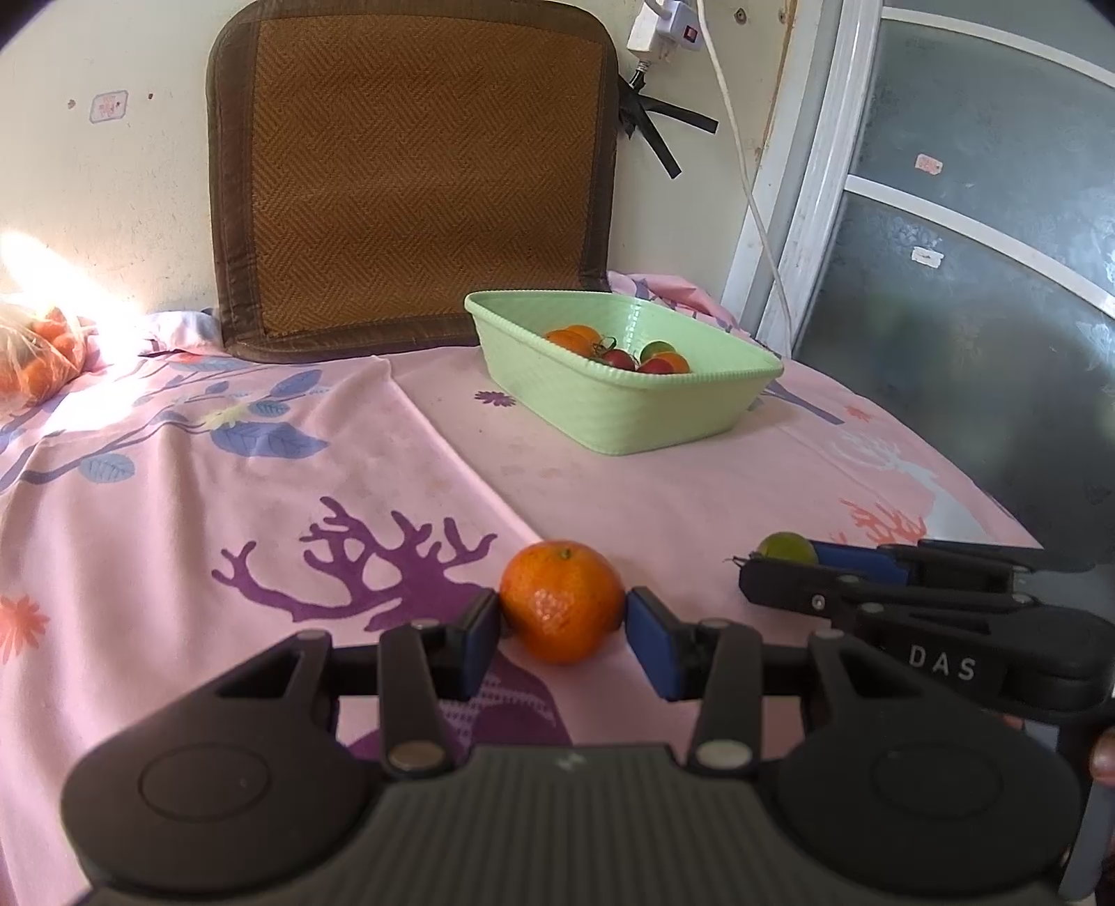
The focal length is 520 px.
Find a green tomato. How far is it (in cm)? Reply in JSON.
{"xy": [787, 546], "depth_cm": 19.5}
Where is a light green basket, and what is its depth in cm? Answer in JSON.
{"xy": [627, 412], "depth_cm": 25.9}
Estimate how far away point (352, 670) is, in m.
0.090
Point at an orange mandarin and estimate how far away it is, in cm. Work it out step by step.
Location: (561, 601)
Opposite edges: (535, 543), (592, 656)
Apparent size = √((592 - 535)² + (656 - 543)²) = 127 px
Actual size ≈ 3.7 cm
Distance = focal length × actual size / apparent size = 520 × 3.7 / 127 = 15.1 cm
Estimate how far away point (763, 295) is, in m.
0.666
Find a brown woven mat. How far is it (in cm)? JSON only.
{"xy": [412, 174], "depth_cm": 37.7}
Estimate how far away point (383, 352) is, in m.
0.370
